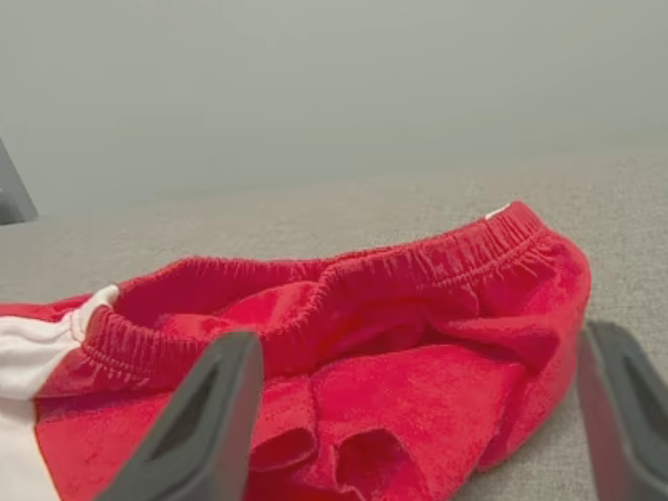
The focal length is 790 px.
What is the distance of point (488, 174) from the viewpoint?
464 millimetres

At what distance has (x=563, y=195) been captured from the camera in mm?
404

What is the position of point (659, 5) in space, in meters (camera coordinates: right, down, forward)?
(0.286, -0.215, 0.677)

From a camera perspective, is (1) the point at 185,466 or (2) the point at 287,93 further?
(2) the point at 287,93

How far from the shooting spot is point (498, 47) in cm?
73.7

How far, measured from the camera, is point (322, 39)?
787mm

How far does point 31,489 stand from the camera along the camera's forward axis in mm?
235

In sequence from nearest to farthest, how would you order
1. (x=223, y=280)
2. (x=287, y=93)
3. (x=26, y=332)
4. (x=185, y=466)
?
1. (x=185, y=466)
2. (x=26, y=332)
3. (x=223, y=280)
4. (x=287, y=93)

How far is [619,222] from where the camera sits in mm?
358

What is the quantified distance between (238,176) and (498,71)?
1.027 feet

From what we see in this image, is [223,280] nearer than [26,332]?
No

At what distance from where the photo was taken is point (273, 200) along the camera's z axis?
20.00 inches

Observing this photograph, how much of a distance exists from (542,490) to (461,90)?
59.0cm

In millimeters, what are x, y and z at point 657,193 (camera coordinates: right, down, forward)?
(161, -28, 381)

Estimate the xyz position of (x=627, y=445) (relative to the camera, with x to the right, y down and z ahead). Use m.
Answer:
(0.031, 0.021, 0.081)

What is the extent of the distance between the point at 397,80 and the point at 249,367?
27.97 inches

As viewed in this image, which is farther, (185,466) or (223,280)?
(223,280)

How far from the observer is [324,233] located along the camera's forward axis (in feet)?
1.41

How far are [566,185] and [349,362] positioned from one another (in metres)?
0.21

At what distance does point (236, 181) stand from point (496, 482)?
0.69 meters

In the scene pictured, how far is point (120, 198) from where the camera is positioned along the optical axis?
963 mm

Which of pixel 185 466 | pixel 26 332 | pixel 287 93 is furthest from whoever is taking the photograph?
pixel 287 93
